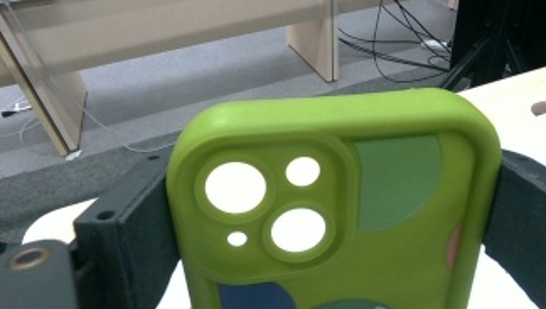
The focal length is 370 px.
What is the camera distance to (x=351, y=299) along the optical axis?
0.09 m

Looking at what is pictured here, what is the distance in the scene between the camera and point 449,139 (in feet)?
0.24

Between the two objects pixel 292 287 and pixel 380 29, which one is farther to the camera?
pixel 380 29

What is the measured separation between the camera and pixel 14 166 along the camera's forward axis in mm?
1553

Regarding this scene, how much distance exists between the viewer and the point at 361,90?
5.484ft

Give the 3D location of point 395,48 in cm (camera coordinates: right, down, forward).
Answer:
(67.1, -58.1, 193.4)

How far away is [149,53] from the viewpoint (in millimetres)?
1485

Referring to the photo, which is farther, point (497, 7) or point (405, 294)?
point (497, 7)

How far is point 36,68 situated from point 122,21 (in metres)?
0.34

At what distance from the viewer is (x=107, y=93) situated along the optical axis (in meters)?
1.95

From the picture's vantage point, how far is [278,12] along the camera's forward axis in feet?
5.02

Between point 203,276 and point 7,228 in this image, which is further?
point 7,228

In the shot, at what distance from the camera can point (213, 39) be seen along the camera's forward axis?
5.017ft

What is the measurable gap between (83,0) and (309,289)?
1489mm

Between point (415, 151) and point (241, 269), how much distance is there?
4.5 cm

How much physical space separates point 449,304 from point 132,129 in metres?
1.73

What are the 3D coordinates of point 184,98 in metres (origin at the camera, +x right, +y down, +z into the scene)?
(-0.432, -0.276, 1.836)
